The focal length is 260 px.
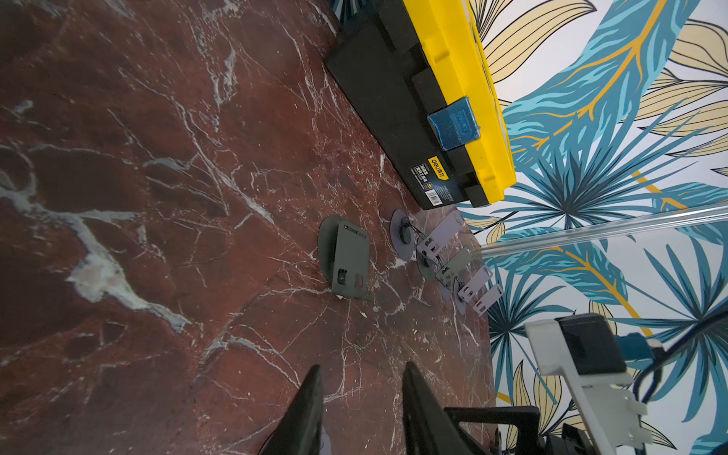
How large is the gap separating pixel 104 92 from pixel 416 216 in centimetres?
45.5

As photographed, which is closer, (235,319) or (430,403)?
(430,403)

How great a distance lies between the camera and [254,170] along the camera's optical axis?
24.1cm

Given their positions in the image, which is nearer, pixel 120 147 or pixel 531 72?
pixel 120 147

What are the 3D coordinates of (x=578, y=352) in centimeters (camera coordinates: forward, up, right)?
(16.3, -7.4, 13.5)

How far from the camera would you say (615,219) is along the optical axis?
76.7cm

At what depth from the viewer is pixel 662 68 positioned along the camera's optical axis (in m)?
0.455

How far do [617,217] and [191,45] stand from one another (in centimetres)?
105.5

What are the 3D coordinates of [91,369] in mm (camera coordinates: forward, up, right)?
(137, -71, -146)

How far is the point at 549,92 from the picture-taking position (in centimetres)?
51.1

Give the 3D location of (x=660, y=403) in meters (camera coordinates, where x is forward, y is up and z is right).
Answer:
(0.580, -0.369, 0.666)

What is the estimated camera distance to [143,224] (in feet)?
0.547

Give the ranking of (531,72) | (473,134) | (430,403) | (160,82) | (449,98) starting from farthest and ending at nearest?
(531,72) → (473,134) → (449,98) → (160,82) → (430,403)

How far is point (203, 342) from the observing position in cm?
18.1

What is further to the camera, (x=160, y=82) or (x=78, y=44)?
(x=160, y=82)

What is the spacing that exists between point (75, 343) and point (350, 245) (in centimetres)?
22.0

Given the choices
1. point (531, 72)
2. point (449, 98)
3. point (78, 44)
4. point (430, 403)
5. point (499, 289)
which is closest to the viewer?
point (430, 403)

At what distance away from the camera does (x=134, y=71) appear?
179 millimetres

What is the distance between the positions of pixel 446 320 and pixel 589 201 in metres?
0.558

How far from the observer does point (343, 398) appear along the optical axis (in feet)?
0.902

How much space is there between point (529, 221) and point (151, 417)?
957mm

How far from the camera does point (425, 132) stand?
40.4 centimetres

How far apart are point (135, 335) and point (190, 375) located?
0.042 meters
